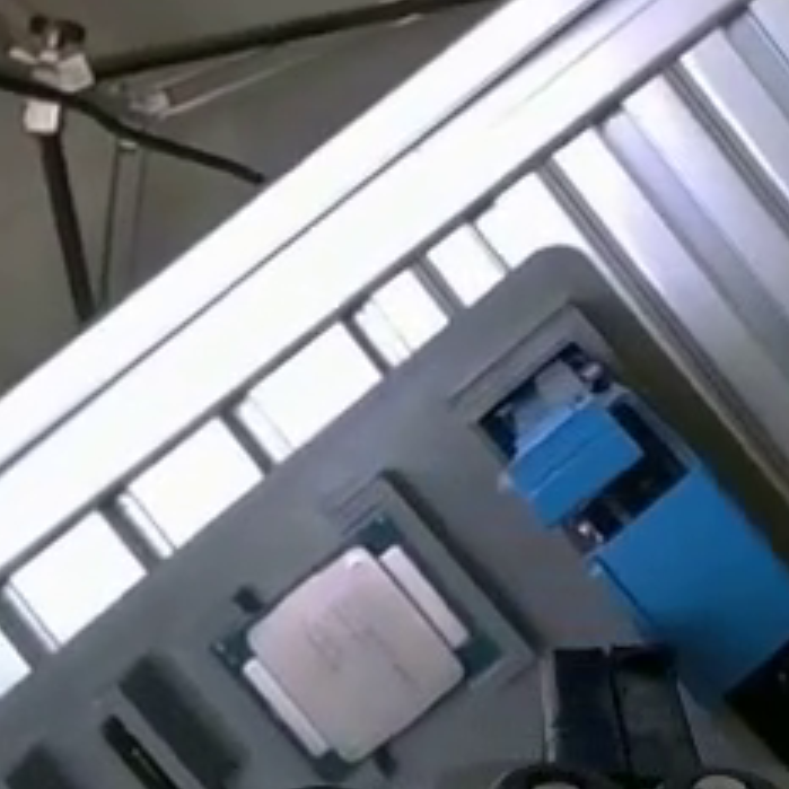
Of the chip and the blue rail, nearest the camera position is the blue rail.
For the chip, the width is four centimetres.
